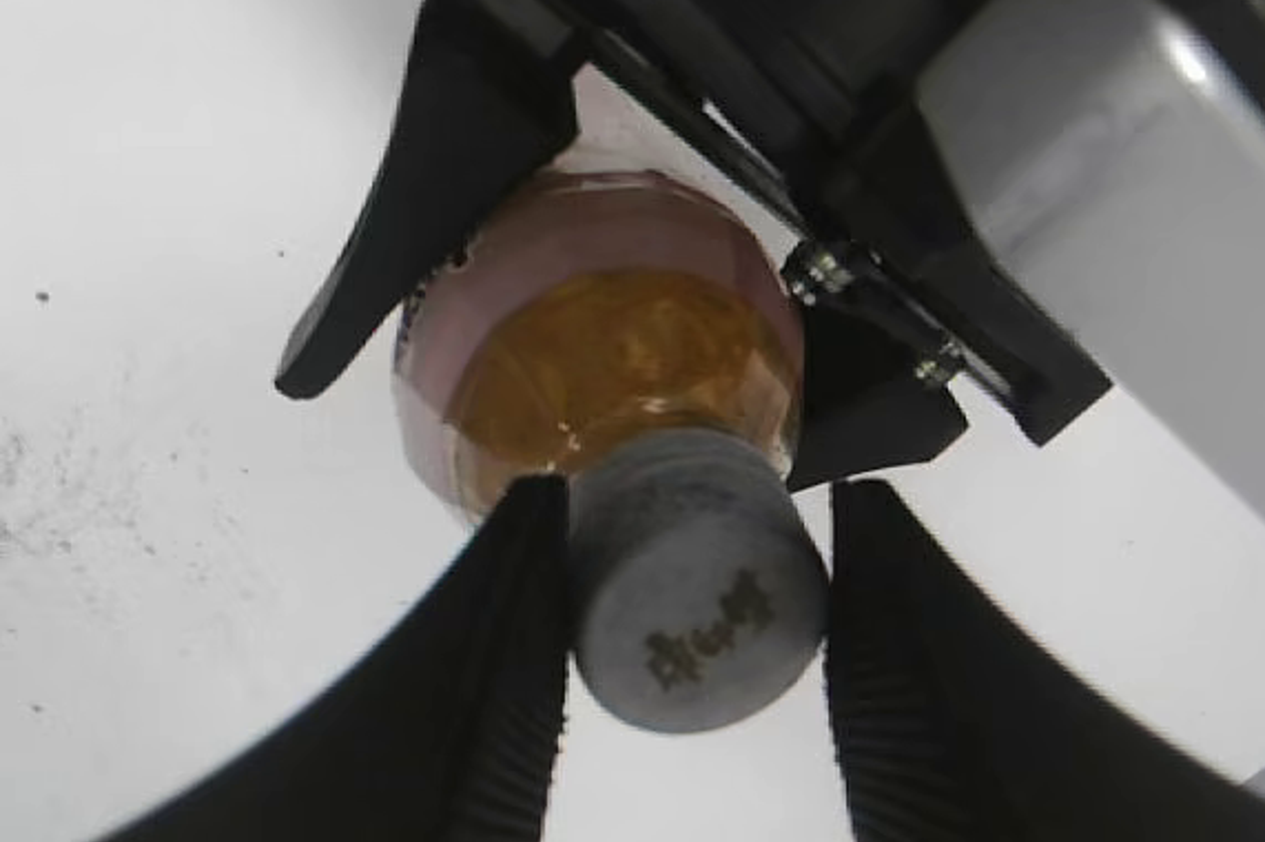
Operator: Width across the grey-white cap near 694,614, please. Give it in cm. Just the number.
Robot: 2.5
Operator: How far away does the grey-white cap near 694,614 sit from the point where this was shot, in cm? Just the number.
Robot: 10.6
